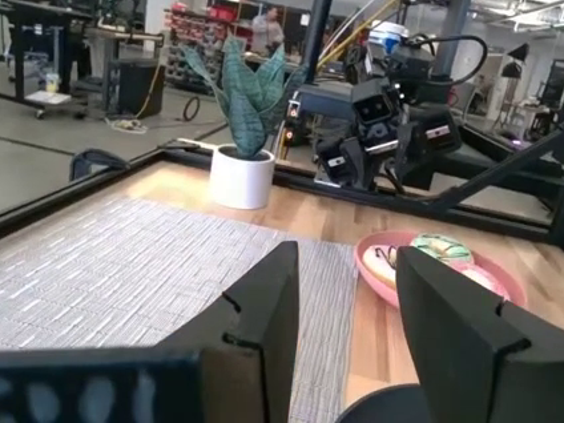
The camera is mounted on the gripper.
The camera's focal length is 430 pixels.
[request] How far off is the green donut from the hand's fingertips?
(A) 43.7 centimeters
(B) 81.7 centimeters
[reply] (A) 43.7 centimeters
